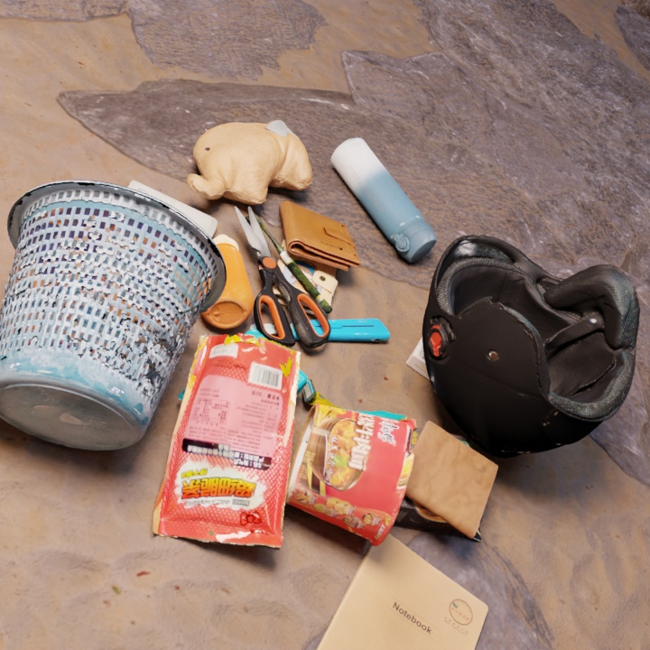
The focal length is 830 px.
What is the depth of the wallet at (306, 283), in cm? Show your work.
Edge pixels: (275, 244), (331, 305)
Real size parallel to the image plane ≈ 11.2 cm
Size in the image = √((331 − 275)² + (305 − 244)²) = 83 px
Depth = focal length × real size / size in the image = 830 × 11.2 / 83 = 112.0 cm
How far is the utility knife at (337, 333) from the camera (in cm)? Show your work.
Edge pixels: (247, 330), (388, 330)
Real size parallel to the image plane ≈ 18.2 cm
Size in the image = 388 − 247 = 141 px
Depth = focal length × real size / size in the image = 830 × 18.2 / 141 = 107.1 cm
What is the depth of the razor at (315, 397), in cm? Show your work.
Edge pixels: (298, 379), (404, 419)
Real size parallel to the image plane ≈ 13.5 cm
Size in the image = √((404 − 298)² + (419 − 379)²) = 113 px
Depth = focal length × real size / size in the image = 830 × 13.5 / 113 = 99.2 cm
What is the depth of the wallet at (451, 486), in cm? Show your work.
Edge pixels: (413, 450), (493, 484)
Real size parallel to the image plane ≈ 9.8 cm
Size in the image = √((493 − 413)² + (484 − 450)²) = 87 px
Depth = focal length × real size / size in the image = 830 × 9.8 / 87 = 93.5 cm
